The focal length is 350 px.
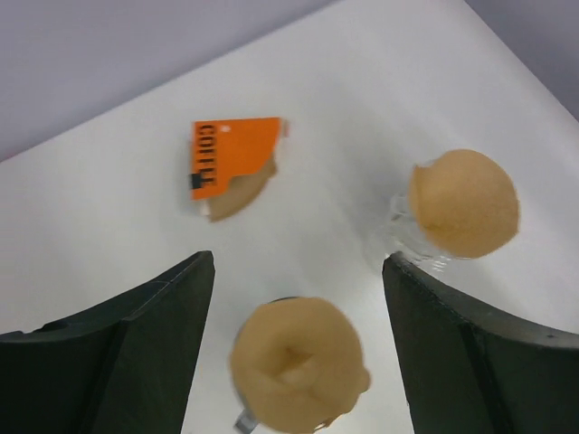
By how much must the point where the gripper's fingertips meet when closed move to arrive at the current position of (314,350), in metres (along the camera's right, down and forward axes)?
(0.017, 0.097, 0.159)

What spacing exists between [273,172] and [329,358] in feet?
1.072

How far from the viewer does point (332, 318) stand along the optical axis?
292 millimetres

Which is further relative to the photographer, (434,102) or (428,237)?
(434,102)

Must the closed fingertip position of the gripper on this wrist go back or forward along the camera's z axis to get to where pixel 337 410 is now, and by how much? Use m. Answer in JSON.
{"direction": "forward", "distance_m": 0.124}

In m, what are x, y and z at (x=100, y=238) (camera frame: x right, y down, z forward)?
(-0.284, 0.030, 0.515)

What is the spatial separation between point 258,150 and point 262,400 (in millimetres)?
332

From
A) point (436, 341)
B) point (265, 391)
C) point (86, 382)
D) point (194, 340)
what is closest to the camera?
point (86, 382)

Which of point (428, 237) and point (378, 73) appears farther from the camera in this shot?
point (378, 73)

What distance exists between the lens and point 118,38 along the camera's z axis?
486mm

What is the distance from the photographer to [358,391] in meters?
0.272

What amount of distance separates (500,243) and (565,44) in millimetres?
558

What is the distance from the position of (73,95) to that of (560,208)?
783 mm

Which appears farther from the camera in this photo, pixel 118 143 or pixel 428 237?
pixel 118 143

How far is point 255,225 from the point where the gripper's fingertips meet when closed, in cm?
39.0

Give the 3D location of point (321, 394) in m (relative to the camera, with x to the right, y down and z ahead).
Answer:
(0.023, 0.148, 0.293)

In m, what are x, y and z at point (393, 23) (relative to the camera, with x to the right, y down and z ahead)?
(0.189, -0.367, 0.664)

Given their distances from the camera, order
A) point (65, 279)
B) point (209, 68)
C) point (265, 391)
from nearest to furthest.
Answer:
point (265, 391) < point (65, 279) < point (209, 68)

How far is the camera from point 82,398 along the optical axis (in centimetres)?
6.3

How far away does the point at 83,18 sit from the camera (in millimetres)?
438

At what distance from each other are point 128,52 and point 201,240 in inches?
11.65

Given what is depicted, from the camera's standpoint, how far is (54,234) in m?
0.512

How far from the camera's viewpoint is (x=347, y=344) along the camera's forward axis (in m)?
0.288

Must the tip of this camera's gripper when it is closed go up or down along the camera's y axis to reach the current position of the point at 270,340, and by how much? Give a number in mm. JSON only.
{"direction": "down", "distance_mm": 85}

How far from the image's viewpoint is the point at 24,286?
48.9cm

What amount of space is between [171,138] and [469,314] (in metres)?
0.560

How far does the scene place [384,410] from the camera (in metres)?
0.471
